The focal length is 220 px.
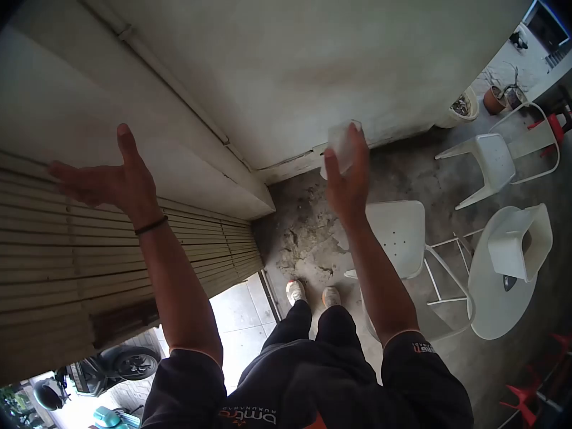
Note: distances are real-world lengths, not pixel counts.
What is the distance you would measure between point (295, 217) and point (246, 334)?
2.954 ft

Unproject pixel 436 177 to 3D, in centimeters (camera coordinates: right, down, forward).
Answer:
(112.1, -28.4, 135.8)

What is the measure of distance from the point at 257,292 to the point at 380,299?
3.872 feet

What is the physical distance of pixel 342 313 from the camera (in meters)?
0.85

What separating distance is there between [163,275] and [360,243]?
12.13 inches

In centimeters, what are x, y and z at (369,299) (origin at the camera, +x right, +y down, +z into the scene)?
(15.0, 15.0, 35.5)

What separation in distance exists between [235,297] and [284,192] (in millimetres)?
791

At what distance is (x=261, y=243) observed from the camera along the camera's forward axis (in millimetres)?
1428

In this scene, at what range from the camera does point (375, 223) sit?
95.5 cm

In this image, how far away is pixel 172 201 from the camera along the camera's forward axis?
2.060 feet

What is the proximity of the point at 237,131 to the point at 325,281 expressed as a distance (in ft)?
3.46

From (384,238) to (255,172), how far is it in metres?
0.72

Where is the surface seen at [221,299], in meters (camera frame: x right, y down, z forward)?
(-0.449, 0.590, 1.407)

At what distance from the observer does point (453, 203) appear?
1326mm

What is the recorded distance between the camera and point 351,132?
318 mm

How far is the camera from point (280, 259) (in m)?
1.42

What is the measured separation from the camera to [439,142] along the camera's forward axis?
1366mm

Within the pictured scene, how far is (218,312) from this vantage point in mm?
1385
